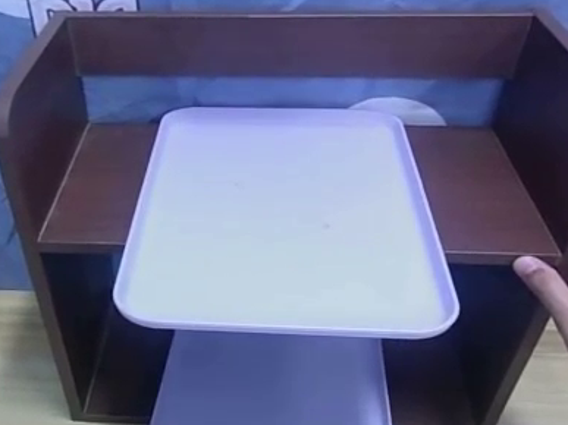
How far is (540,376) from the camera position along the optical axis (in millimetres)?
738

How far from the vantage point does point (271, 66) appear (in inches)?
24.75

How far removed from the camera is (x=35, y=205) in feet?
1.622

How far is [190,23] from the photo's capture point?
22.89 inches

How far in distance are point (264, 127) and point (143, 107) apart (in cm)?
12.3

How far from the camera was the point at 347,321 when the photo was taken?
0.434 m

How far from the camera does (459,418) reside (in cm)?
67.1

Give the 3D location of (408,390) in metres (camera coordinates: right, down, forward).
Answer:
(0.122, 0.197, 0.689)

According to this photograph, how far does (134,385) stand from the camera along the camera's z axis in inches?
26.22

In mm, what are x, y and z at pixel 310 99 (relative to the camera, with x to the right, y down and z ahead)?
(23, -117, 656)

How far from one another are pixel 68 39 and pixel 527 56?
1.243ft

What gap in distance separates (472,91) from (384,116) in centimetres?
8.0

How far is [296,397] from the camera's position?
64.5 cm

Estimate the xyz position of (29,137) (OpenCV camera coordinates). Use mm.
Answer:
(-185, -62, 479)

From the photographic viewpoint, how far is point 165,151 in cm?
58.7
